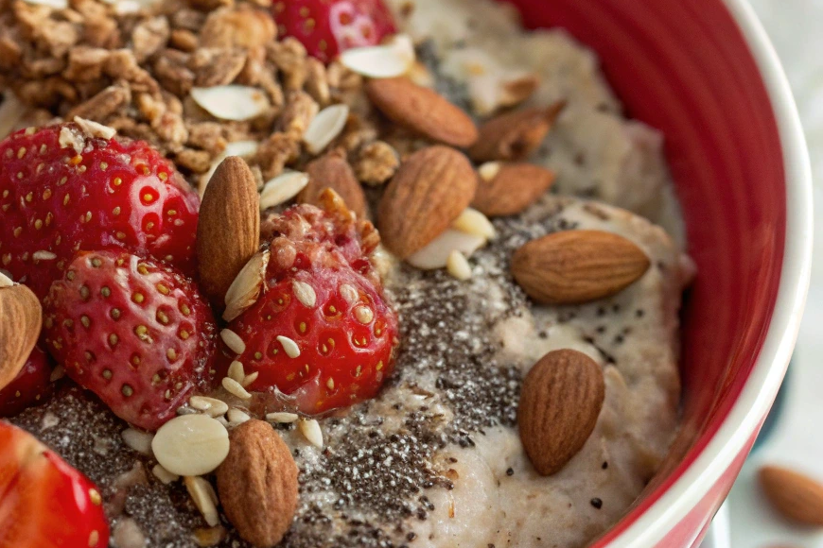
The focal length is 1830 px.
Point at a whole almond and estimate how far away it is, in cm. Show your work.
Pixel: (227, 226)
Opposite edges: (216, 298), (239, 156)
Apparent size = sqrt((239 - 216)^2 + (298 - 156)^2) = 144 px
True size: about 2.1 cm
Depth = focal length * true size / apparent size = 1830 * 2.1 / 144 = 26.7 cm
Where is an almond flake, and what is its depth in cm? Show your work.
Pixel: (231, 102)
Opposite edges: (190, 96), (269, 107)
Apparent size = sqrt((269 - 190)^2 + (107 - 96)^2) = 80 px
True size: about 1.3 cm
Depth = focal length * true size / apparent size = 1830 * 1.3 / 80 = 29.7 cm
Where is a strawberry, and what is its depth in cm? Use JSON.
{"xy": [73, 204], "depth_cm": 26.7}
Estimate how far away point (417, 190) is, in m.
0.294
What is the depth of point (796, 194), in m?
0.276
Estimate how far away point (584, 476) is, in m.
0.276
